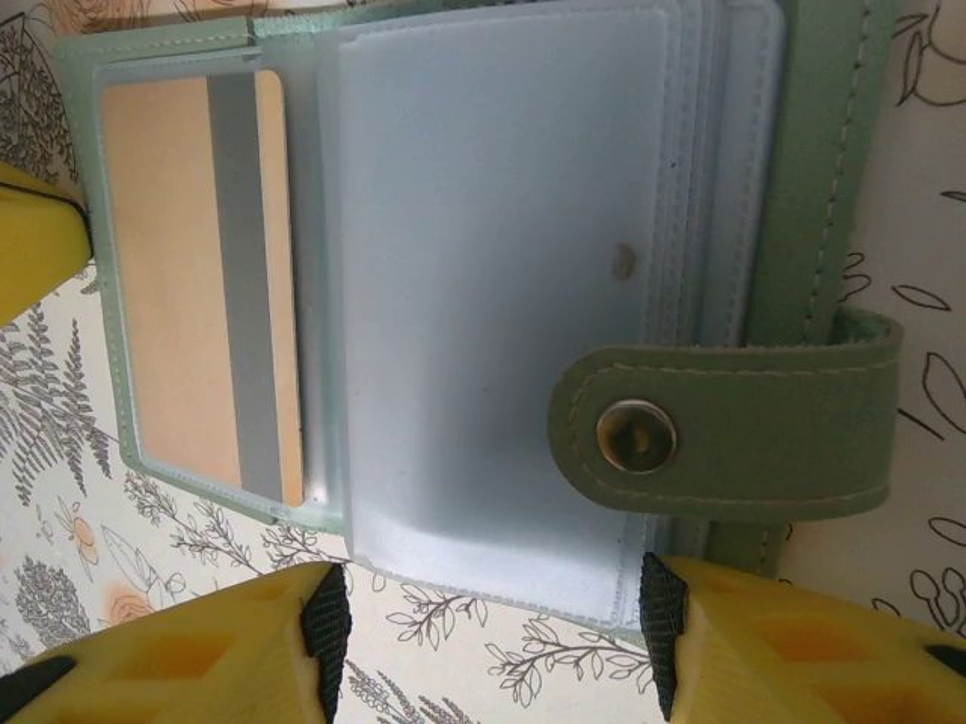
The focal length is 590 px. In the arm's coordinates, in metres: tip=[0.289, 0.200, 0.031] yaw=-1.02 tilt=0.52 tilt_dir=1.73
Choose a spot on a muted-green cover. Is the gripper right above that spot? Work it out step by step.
Muted-green cover: pixel (823, 181)
Spot straight below the gripper: (517, 559)
Offset right in the image ≈ 0.040 m
Offset up in the image ≈ 0.061 m
Image right, in the arm's axes = (cos(yaw), sin(yaw)) = (cos(-1.02), sin(-1.02)) = (0.523, -0.852)
Image up, in the arm's axes = (-sin(yaw), cos(yaw)) = (0.852, 0.523)
Move = offset right × image right + offset up × image up = 0.040 × (0.523, -0.852) + 0.061 × (0.852, 0.523) = (0.073, -0.002) m
New position = tip + move = (0.289, 0.200) + (0.073, -0.002) = (0.362, 0.198) m
Distance to move = √(0.073² + (-0.002)²) = 0.073 m
Lined up (within 0.02 m)? 0.073 ≥ 0.02, so no
